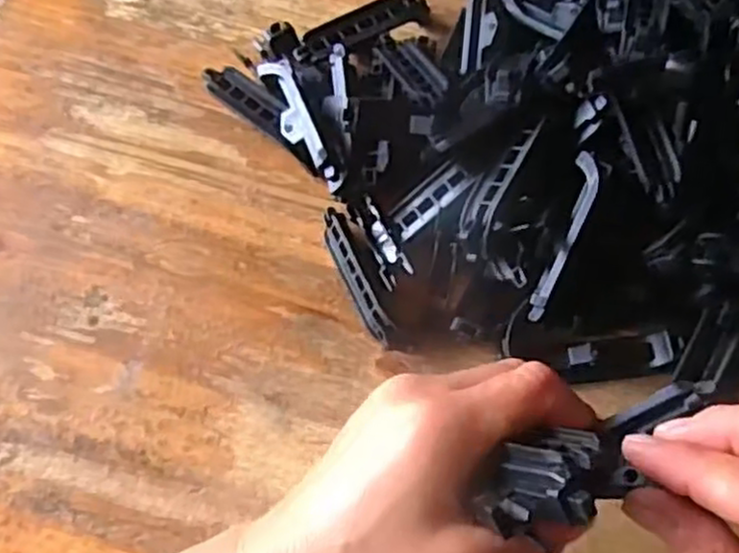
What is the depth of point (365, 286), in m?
0.330
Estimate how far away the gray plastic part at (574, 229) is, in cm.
31.6
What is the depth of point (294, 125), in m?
0.338
